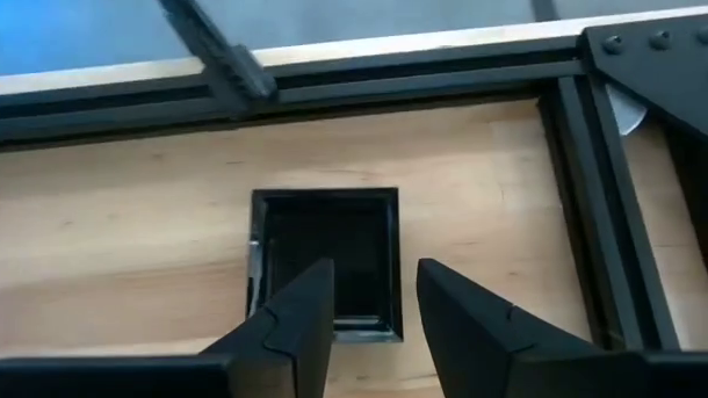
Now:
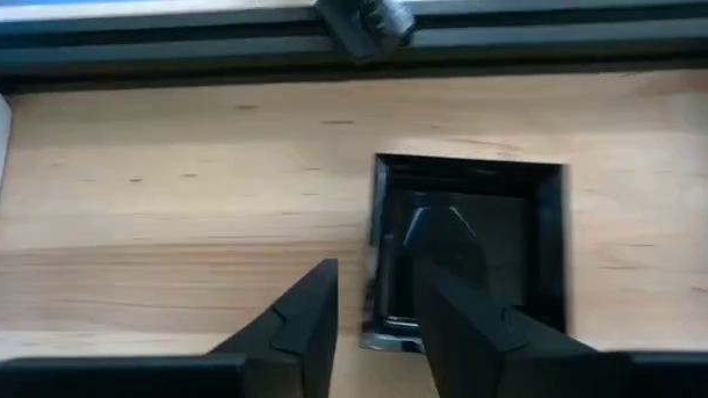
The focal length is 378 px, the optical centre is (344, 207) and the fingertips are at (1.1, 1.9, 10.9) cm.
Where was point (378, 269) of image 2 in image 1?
[261, 281]
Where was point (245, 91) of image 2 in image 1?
[156, 142]
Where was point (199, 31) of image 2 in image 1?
[113, 100]
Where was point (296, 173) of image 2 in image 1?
[200, 207]
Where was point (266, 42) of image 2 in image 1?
[165, 105]
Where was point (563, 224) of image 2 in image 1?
[399, 235]
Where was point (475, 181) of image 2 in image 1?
[334, 205]
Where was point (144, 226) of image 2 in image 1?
[78, 261]
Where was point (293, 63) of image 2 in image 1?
[190, 119]
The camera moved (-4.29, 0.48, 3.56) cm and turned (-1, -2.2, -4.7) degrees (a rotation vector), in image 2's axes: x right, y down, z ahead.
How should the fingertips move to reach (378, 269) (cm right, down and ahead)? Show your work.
Match in image 1: (261, 281)
Lens distortion: small
Corrected for the turn = (261, 281) rotated by (1, 2.2, 4.7) degrees = (271, 267)
Parallax in x = 271 − 378 = -107 px
Pixels from centre = 271 − 344 = -73 px
Depth = (focal length × move right − pixels from centre × move ahead) / parallax = (378 × (-4.29) − (-73) × 3.56) / (-107) = (-1621.62 − (-259.88)) / (-107) = -1361.74 / (-107) = 12.7 cm
Right of the camera = (x − centre x) × depth / focal length = (378 − 344) × 12.7 / 378 = 1.1 cm
Down from the camera = (y − centre y) × depth / focal length = (269 − 207) × 12.7 / 378 = 2.1 cm
From the fingertips = (right, down, depth) − fingertips = (1.1, 2.1, 12.7) − (1.1, 1.9, 10.9) = (0.0, 0.2, 1.8) cm
Is that point where the fingertips would close? no
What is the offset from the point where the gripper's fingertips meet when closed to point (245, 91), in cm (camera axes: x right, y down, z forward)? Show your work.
Match in image 1: (156, 142)
Lens distortion: small
Corrected for the turn = (156, 142) rotated by (1, 2.2, 4.7) degrees = (179, 122)
Parallax in x = 179 − 245 = -66 px
Pixels from centre = 179 − 344 = -165 px
Depth = (focal length × move right − pixels from centre × move ahead) / parallax = (378 × (-4.29) − (-165) × 3.56) / (-66) = (-1621.62 − (-587.4)) / (-66) = -1034.22 / (-66) = 15.7 cm
Right of the camera = (x − centre x) × depth / focal length = (245 − 344) × 15.7 / 378 = -4.1 cm
Down from the camera = (y − centre y) × depth / focal length = (91 − 207) × 15.7 / 378 = -4.8 cm
From the fingertips = (right, down, depth) − fingertips = (-4.1, -4.8, 15.7) − (1.1, 1.9, 10.9) = (-5.2, -6.7, 4.8) cm
Is that point where the fingertips would close? no
